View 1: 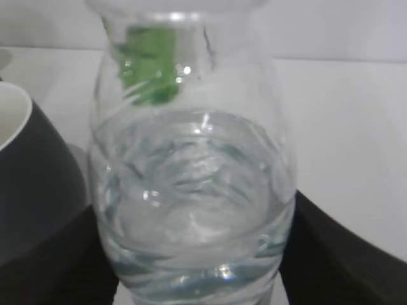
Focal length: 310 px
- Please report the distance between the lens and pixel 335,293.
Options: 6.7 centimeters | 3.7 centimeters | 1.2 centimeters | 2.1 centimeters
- 6.7 centimeters
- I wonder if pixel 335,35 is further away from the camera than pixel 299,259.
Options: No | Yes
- Yes
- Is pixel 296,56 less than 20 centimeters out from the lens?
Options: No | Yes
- No
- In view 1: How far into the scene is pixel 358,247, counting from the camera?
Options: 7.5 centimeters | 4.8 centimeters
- 7.5 centimeters
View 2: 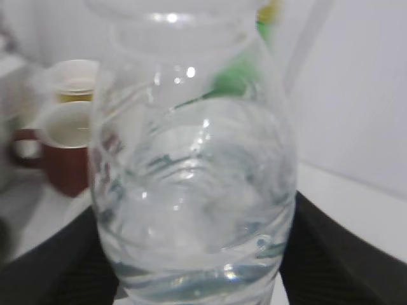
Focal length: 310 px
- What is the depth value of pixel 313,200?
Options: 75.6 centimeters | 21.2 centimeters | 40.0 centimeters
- 40.0 centimeters
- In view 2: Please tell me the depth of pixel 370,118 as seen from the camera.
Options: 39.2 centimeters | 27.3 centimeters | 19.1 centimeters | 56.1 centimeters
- 39.2 centimeters
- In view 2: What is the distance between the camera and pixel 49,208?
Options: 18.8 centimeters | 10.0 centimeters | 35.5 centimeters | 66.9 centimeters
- 35.5 centimeters
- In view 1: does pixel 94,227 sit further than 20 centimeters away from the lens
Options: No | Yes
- No
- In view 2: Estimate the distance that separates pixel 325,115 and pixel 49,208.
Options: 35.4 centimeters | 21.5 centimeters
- 35.4 centimeters
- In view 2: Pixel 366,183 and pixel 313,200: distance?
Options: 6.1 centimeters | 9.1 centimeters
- 9.1 centimeters
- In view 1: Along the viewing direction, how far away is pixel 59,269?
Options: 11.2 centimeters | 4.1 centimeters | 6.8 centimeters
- 6.8 centimeters
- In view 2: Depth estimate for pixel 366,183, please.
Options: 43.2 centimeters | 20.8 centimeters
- 43.2 centimeters
